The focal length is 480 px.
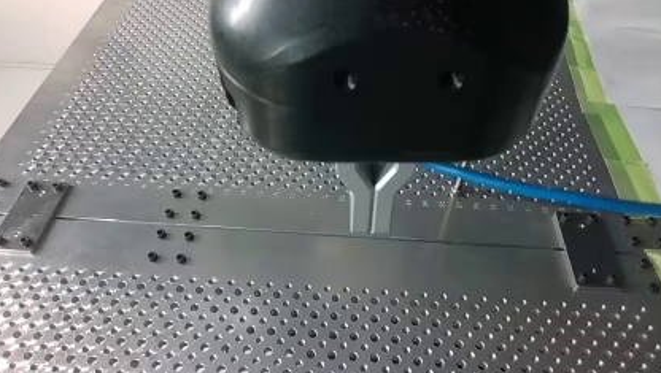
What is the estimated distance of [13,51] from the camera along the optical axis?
6.325ft

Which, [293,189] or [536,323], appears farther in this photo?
[293,189]

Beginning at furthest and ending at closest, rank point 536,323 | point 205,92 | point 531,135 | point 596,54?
point 596,54
point 205,92
point 531,135
point 536,323

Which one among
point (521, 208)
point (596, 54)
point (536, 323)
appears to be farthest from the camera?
point (596, 54)

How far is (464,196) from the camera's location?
22.95 inches

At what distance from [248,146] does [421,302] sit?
30.4cm

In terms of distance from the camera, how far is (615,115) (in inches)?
27.07

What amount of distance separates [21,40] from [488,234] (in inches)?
79.25

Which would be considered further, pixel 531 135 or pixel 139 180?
pixel 531 135

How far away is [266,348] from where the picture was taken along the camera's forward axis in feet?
1.490

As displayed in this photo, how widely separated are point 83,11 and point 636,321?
192.4 centimetres

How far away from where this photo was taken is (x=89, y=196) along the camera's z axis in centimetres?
57.6

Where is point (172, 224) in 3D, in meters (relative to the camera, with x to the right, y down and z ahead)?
(-0.179, 0.043, 0.549)

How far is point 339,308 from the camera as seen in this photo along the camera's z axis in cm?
48.1

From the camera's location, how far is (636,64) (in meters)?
0.783

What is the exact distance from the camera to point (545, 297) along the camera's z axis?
0.493 metres

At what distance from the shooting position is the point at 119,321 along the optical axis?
0.470m

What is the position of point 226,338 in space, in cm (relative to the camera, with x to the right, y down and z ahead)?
(-9.9, 14.6, 45.8)

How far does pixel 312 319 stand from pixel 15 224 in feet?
1.152

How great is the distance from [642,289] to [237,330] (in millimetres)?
418

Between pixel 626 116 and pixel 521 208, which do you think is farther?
pixel 626 116

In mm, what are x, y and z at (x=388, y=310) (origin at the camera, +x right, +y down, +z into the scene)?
(58, 124, 480)

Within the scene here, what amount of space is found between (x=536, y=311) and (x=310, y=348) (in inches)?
9.01
